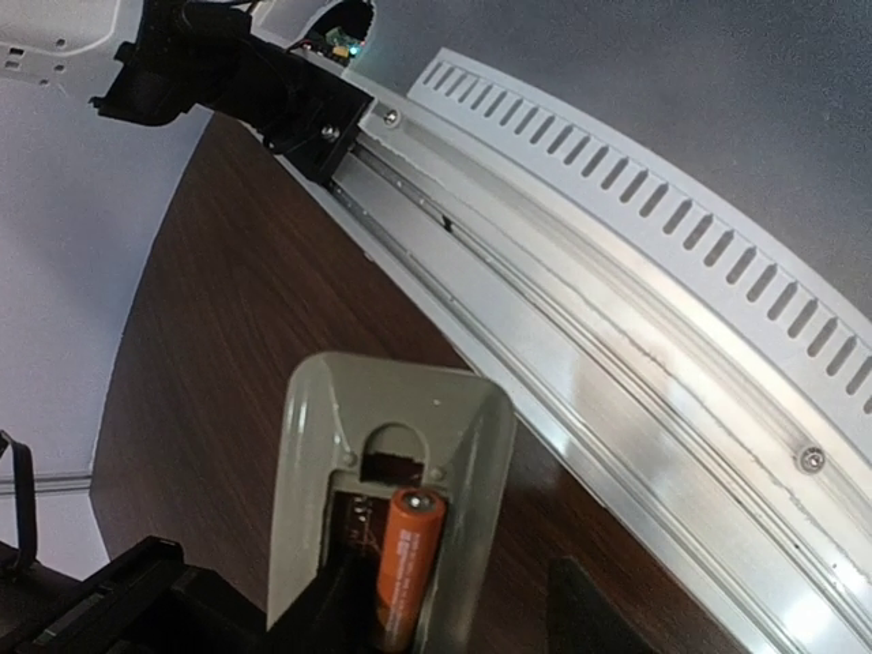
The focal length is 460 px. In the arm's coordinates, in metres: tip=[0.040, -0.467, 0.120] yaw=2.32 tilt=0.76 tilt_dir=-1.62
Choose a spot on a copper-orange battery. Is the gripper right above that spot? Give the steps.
Copper-orange battery: pixel (416, 517)
Spot straight below the gripper: (452, 577)
Error right in the picture ≈ 0.004 m
Error up in the picture ≈ 0.019 m
Picture right, in the arm's axes = (cos(yaw), sin(yaw)) = (cos(2.32), sin(2.32)) = (-0.681, 0.732)
Picture up, in the arm's axes = (-sin(yaw), cos(yaw)) = (-0.732, -0.681)
Move = error right * picture right + error up * picture up = 0.004 * (-0.681, 0.732) + 0.019 * (-0.732, -0.681) = (-0.017, -0.010) m
New position = tip + move = (0.040, -0.467) + (-0.017, -0.010) = (0.023, -0.477) m
Distance to move = sqrt((-0.017)^2 + (-0.010)^2) = 0.01972 m
Lined up (within 0.02 m)? 0.01972 < 0.02, so yes
